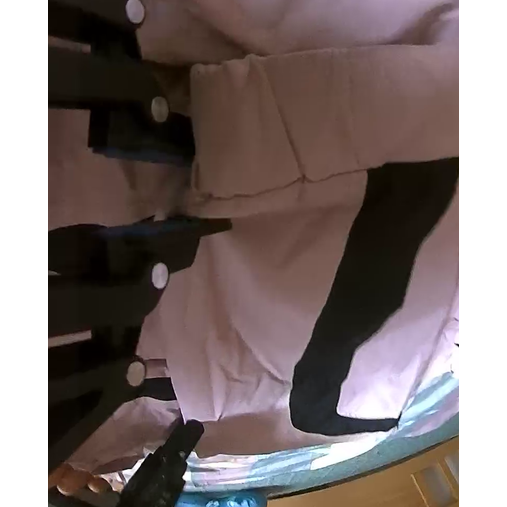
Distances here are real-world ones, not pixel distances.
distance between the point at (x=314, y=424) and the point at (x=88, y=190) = 328mm
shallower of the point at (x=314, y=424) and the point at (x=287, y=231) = the point at (x=287, y=231)
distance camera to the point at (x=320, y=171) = 108mm
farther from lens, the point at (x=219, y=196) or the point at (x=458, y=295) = the point at (x=458, y=295)
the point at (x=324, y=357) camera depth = 246mm
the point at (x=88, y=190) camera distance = 131mm
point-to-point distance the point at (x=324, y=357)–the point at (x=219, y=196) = 187mm
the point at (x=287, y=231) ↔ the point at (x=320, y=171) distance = 60mm
